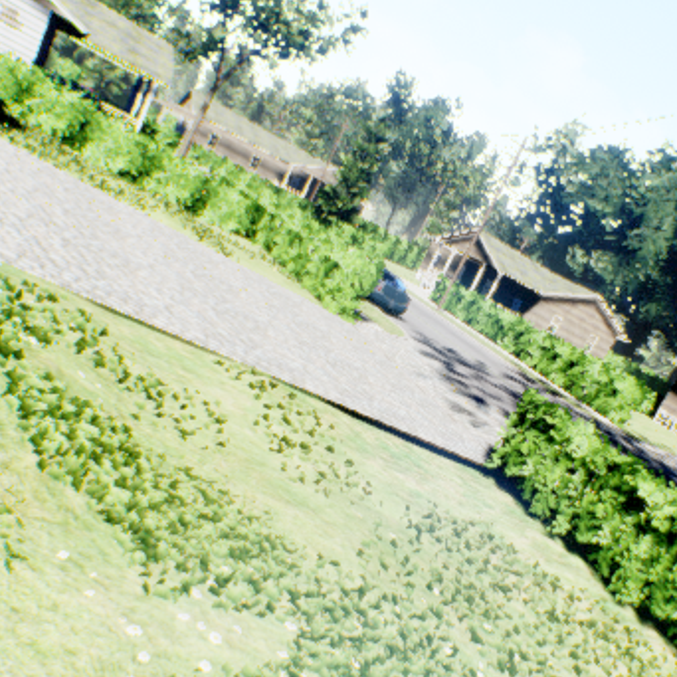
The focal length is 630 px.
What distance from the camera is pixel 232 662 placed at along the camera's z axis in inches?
149

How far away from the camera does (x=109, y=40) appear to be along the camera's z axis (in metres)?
37.1

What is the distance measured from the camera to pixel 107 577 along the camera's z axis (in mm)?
3958

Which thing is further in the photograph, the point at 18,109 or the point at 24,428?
the point at 18,109

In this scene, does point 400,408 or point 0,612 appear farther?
point 400,408

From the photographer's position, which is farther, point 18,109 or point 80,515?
point 18,109

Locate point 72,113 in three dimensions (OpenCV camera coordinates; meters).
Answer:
(-9.23, -7.90, 25.37)

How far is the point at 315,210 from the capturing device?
64.5m

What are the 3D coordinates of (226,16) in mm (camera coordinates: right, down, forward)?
(-6988, -21303, 46227)

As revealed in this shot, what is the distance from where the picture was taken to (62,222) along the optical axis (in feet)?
39.3

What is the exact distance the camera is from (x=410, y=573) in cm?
619

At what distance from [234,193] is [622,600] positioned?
24.7 meters

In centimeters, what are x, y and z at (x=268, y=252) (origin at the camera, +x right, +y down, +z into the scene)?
(-266, -342, 2715)

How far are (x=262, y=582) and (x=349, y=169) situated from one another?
6096 cm

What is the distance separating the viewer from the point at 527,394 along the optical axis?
11650 millimetres

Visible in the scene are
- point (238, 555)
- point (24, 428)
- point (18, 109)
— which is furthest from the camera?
point (18, 109)

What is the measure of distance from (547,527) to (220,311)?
6974 millimetres

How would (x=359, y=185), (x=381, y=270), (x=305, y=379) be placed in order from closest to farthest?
(x=305, y=379)
(x=381, y=270)
(x=359, y=185)

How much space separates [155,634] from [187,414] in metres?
3.28

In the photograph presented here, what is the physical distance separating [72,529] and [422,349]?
1944 centimetres

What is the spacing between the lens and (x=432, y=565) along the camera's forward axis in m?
6.68

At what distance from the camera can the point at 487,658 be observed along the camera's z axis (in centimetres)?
554

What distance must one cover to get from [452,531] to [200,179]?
22246 mm
